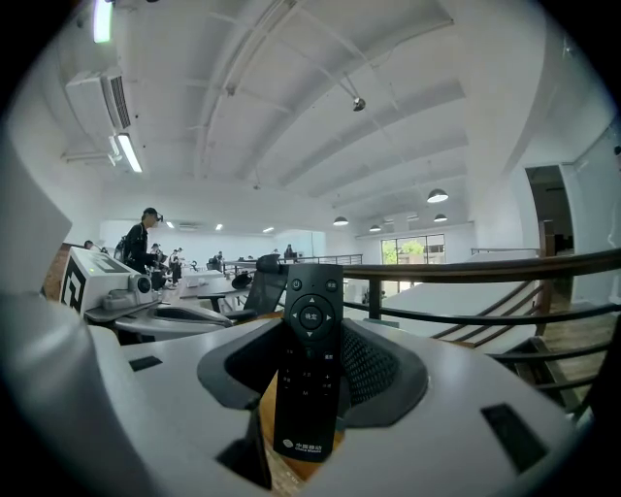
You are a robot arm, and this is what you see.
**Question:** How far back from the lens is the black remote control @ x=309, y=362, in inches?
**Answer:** 3.5

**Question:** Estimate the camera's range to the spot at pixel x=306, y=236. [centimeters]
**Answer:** 539.9

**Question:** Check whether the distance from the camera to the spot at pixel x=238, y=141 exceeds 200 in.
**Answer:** no

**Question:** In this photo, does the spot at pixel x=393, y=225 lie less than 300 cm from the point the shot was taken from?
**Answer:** no

